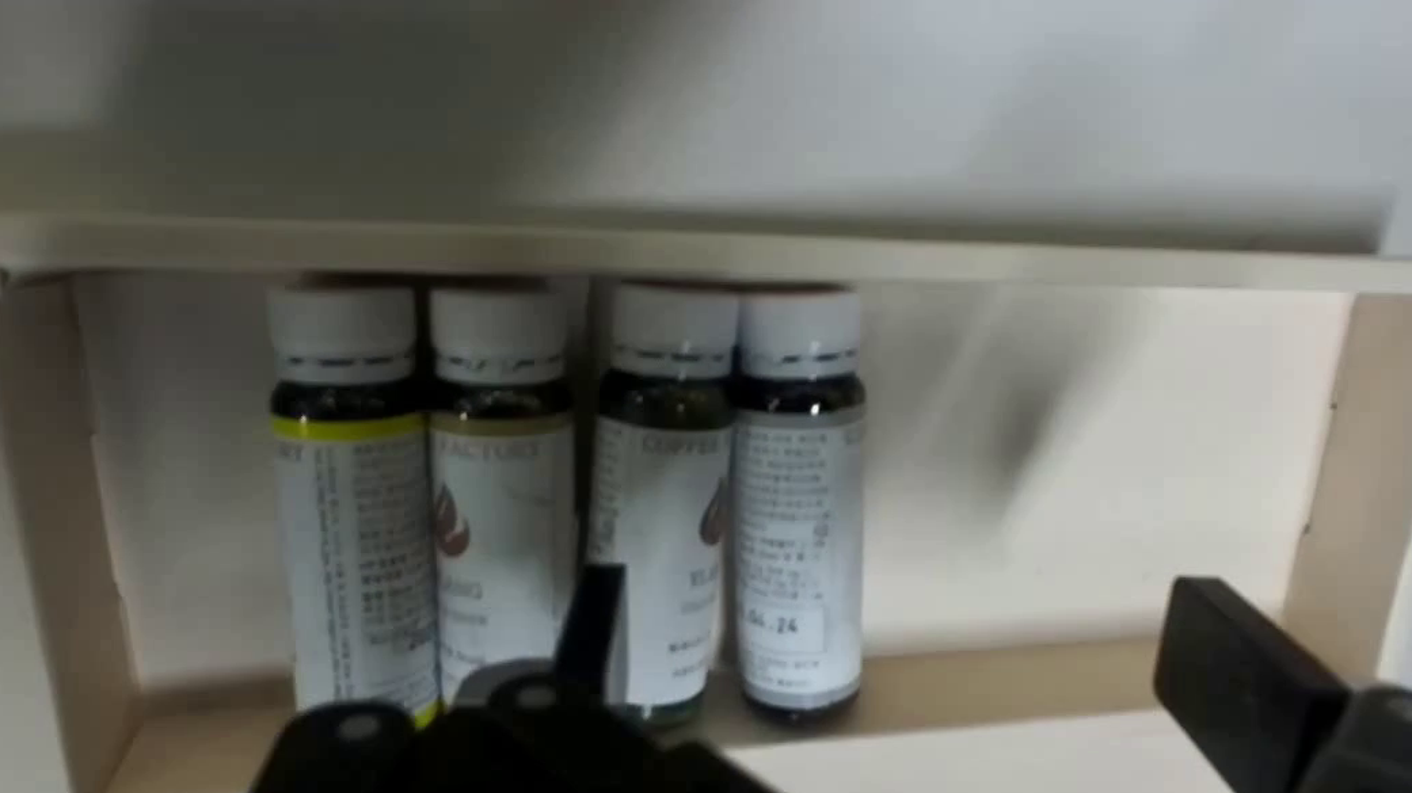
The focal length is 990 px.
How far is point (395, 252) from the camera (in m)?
0.144
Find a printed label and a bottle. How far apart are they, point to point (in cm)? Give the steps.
Printed label: at (657, 519), depth ≈ 16.6 cm
Bottle: at (349, 422), depth ≈ 15.1 cm
Offset in the image plane ≈ 4.8 cm
Depth offset = 16.6 - 15.1 = 1.5 cm
Straight-line distance = sqrt(offset in the image plane^2 + depth offset^2) = sqrt(4.8^2 + 1.5^2) = 5.0 cm
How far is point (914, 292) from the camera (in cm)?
18.5
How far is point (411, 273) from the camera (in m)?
0.156
